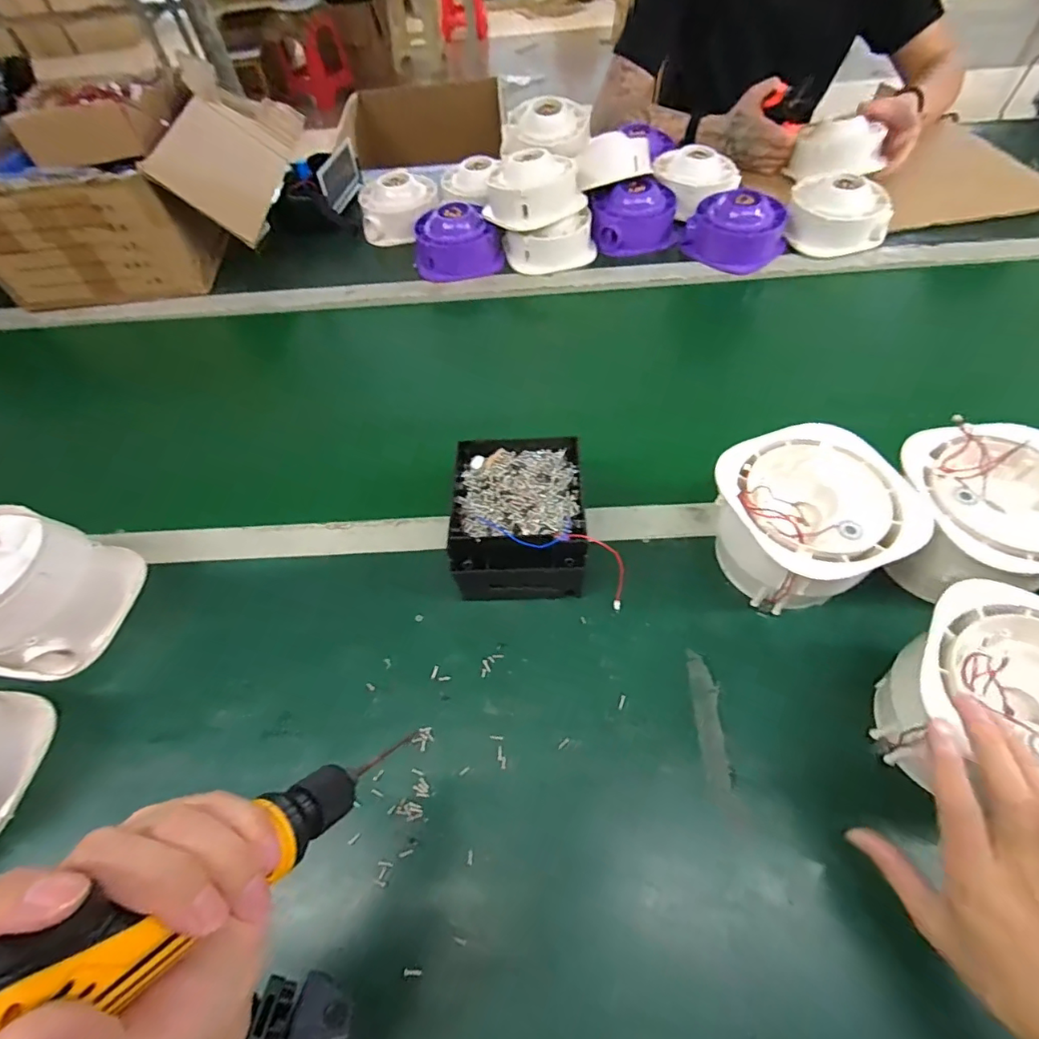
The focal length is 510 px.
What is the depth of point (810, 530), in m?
0.401
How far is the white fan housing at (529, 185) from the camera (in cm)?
74.5
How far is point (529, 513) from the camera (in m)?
0.457
